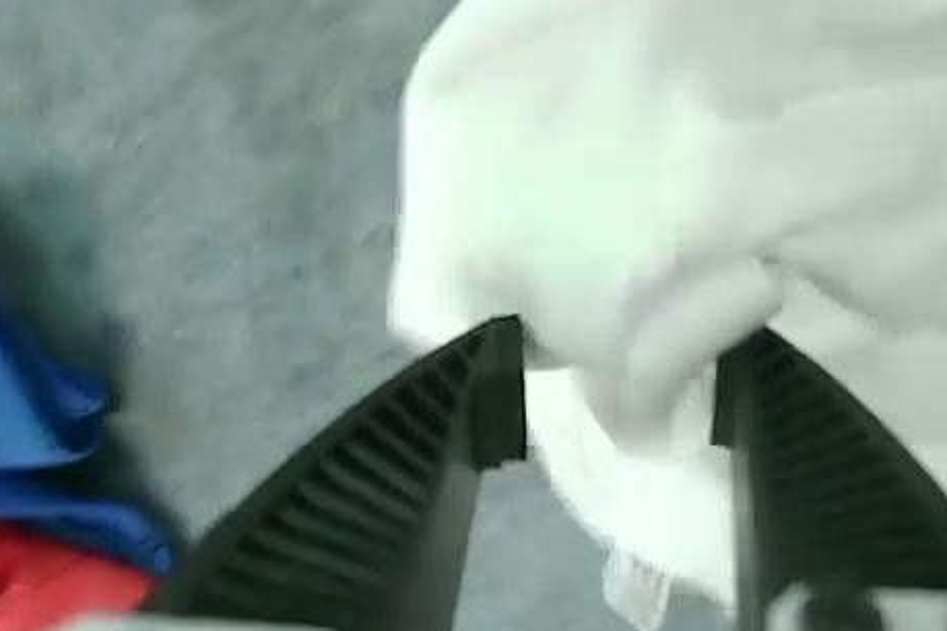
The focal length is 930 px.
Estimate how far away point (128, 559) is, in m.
0.224
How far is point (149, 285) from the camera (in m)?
0.226
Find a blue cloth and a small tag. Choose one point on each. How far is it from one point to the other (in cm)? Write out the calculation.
Blue cloth: at (13, 413), depth ≈ 19.9 cm
Small tag: at (636, 588), depth ≈ 21.8 cm
Difference across the image ≈ 14.2 cm
Depth difference = 21.8 - 19.9 = 1.9 cm
Distance = √(difference across the image² + depth difference²) = √(14.2² + 1.9²) = 14.3 cm
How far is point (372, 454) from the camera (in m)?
0.101
